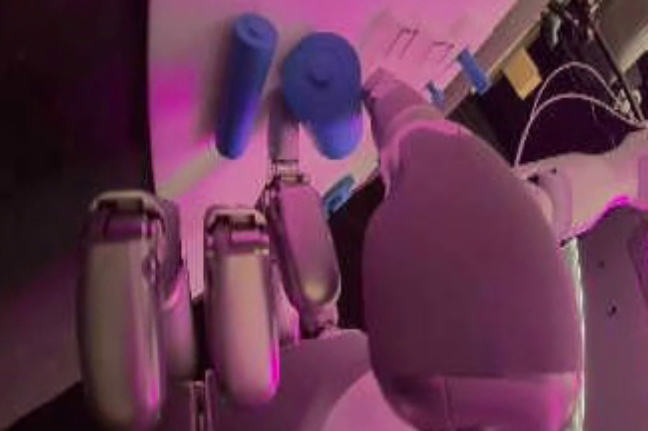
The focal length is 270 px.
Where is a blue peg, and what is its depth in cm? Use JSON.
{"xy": [244, 78], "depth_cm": 8.2}
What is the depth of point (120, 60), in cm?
6.1
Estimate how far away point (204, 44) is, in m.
0.076
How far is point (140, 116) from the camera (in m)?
0.079
